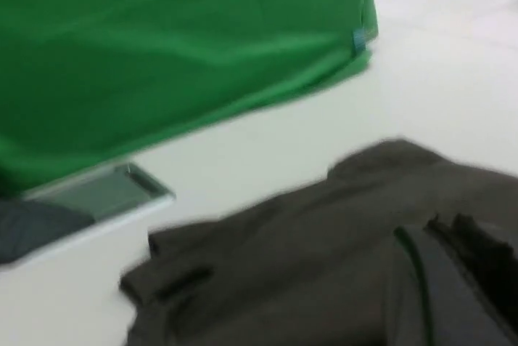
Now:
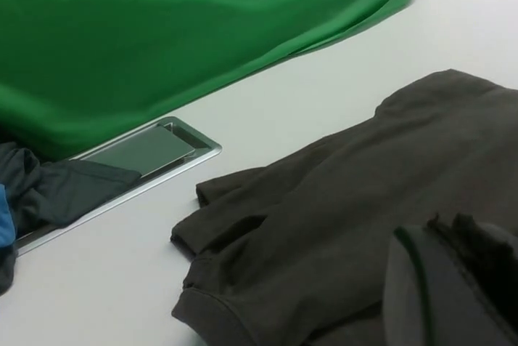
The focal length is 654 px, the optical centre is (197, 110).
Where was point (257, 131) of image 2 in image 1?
[213, 182]
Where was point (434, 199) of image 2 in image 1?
[377, 263]
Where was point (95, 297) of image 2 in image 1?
[37, 341]
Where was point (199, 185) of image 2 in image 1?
[150, 232]
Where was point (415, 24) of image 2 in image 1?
[370, 89]
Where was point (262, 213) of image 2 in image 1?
[212, 265]
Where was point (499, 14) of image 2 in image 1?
[449, 87]
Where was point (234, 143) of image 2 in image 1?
[190, 191]
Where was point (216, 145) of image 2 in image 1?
[170, 192]
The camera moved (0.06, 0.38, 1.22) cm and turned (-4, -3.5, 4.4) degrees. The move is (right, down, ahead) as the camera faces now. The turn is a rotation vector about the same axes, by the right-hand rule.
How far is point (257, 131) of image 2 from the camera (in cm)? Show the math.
Match in image 1: (213, 182)
Lens distortion: small
Without the rotation = (213, 182) rotated by (4, 3.5, -4.4) degrees = (257, 133)
Disparity in y = 133 - 131 = 2 px, too small to triangulate
Estimated depth: about 67.8 cm
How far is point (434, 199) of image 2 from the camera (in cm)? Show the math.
Match in image 1: (377, 263)
Lens distortion: small
Without the rotation = (377, 263) rotated by (4, 3.5, -4.4) degrees = (428, 202)
Disparity in x = 428 - 434 = -6 px, too small to triangulate
Estimated depth: about 44.5 cm
